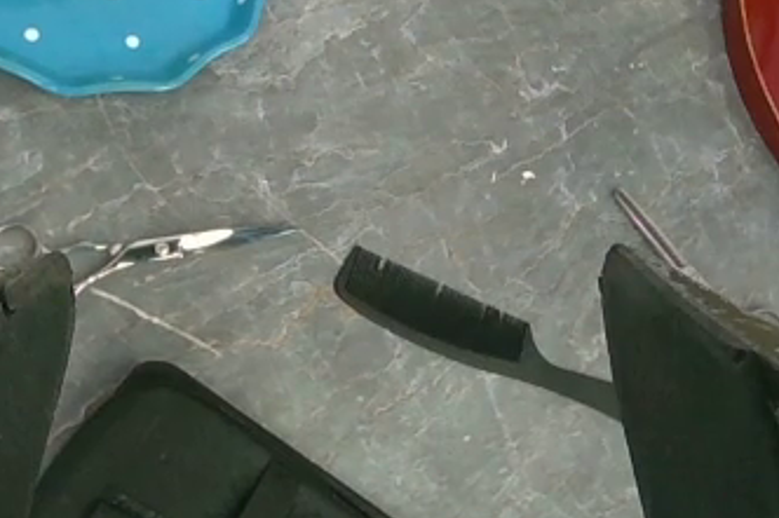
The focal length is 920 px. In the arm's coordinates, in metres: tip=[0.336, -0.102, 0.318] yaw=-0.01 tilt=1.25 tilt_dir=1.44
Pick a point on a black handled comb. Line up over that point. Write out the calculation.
Black handled comb: pixel (435, 317)
Spot straight below the gripper: (120, 412)
Offset right in the image ~ 0.163 m
Offset up in the image ~ 0.055 m
Image right, in the arm's axes = (cos(yaw), sin(yaw)) = (cos(-0.01), sin(-0.01)) = (1.000, -0.010)
Image up, in the arm's axes = (-sin(yaw), cos(yaw)) = (0.010, 1.000)
Move = offset right * image right + offset up * image up = 0.163 * (1.000, -0.010) + 0.055 * (0.010, 1.000) = (0.164, 0.053) m
Target = tip + move = (0.336, -0.102) + (0.164, 0.053) = (0.500, -0.049) m
Length of the move = sqrt(0.164**2 + 0.053**2) = 0.172 m
Lined up before moving (within 0.02 m)? 0.172 >= 0.02, so no
